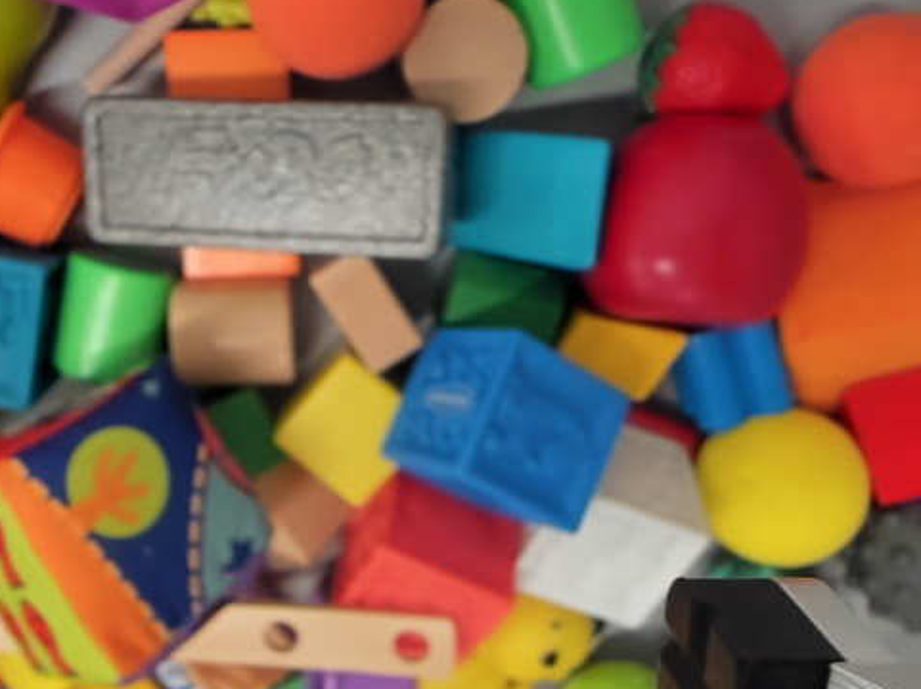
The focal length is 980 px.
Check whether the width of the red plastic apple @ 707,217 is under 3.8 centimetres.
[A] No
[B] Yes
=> [A]
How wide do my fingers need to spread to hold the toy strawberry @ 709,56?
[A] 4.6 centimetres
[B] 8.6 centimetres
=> [A]
